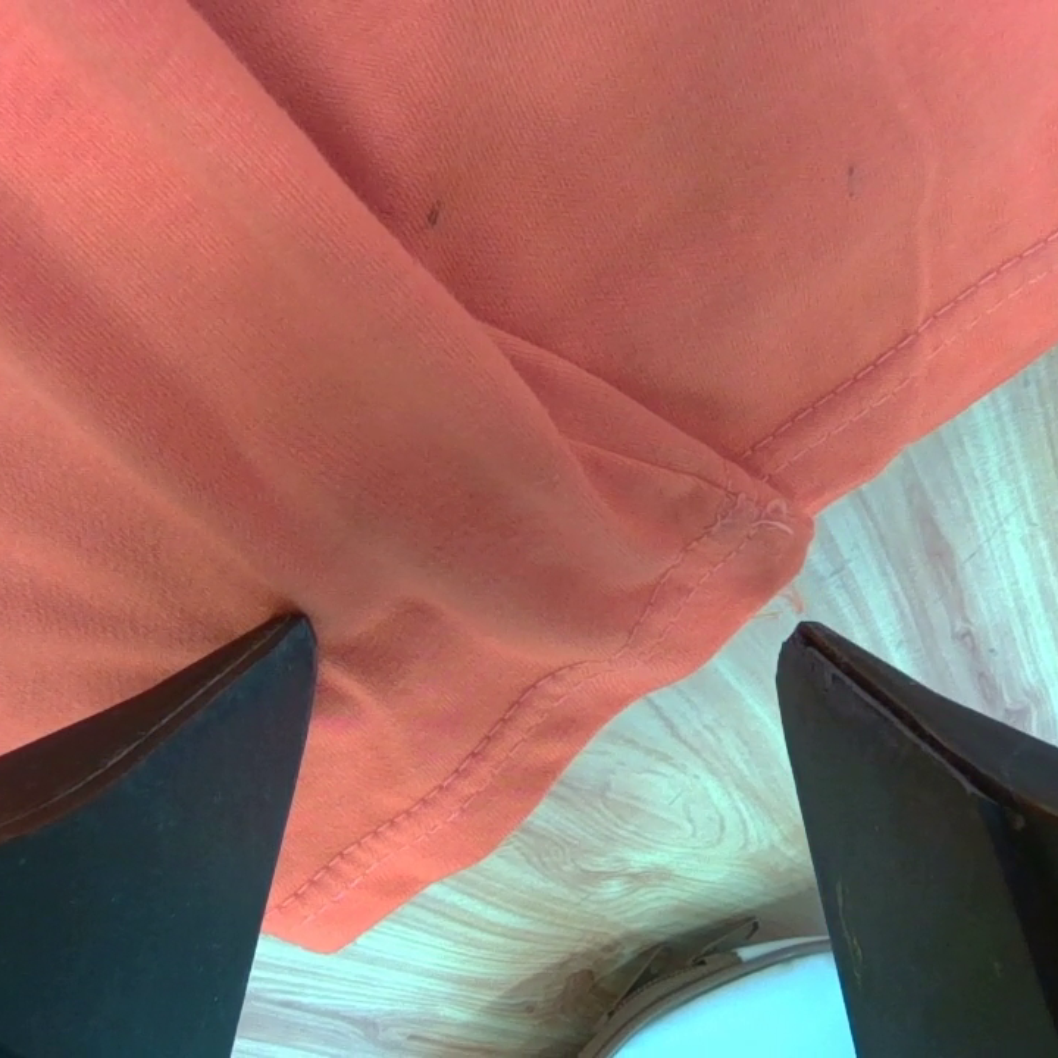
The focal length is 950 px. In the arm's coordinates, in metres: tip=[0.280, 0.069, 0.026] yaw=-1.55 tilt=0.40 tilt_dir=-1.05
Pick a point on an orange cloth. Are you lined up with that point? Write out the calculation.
Orange cloth: at (175, 318)
Where the gripper would land: (524, 602)
Gap right in the picture ~ -0.040 m
Gap up in the picture ~ 0.056 m
Picture right, in the arm's axes = (cos(yaw), sin(yaw)) = (cos(-1.55), sin(-1.55)) = (0.021, -1.000)
Picture up, in the arm's axes = (-sin(yaw), cos(yaw)) = (1.000, 0.021)
Move = gap right * picture right + gap up * picture up = -0.040 * (0.021, -1.000) + 0.056 * (1.000, 0.021) = (0.055, 0.041) m
New position = tip + move = (0.280, 0.069) + (0.055, 0.041) = (0.335, 0.110) m
Length of the move = sqrt(0.055**2 + 0.041**2) = 0.069 m
Lined up (within 0.02 m)? 0.069 >= 0.02, so no
